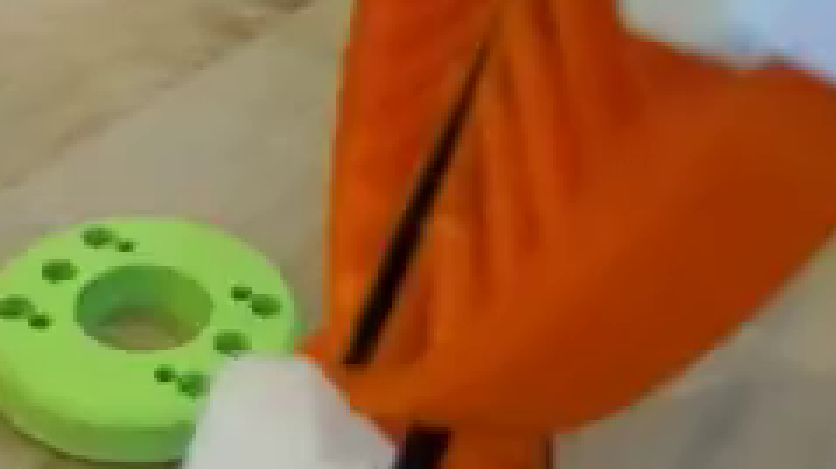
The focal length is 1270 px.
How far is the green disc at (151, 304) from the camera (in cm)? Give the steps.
Actual size ≈ 8.4 cm
Opposite edges: (23, 429), (222, 236)
Size in the image = √((222 - 23)² + (429 - 236)²) = 277 px
Distance from the camera = focal length × actual size / size in the image = 1270 × 8.4 / 277 = 38.5 cm
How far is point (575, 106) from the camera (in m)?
0.136
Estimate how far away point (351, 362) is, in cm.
12.6
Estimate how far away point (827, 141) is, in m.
0.121
